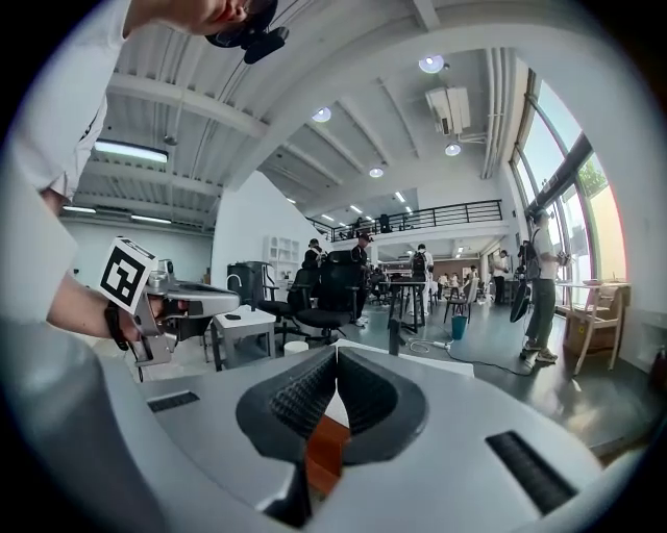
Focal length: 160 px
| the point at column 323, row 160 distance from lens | 6.59m |
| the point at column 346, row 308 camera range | 1.78m |
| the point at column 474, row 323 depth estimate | 2.37m |
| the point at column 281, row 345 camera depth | 1.75m |
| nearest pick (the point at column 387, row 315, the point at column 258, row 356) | the point at column 258, row 356 |
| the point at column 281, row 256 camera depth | 4.22m |
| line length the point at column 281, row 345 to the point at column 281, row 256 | 2.90m |
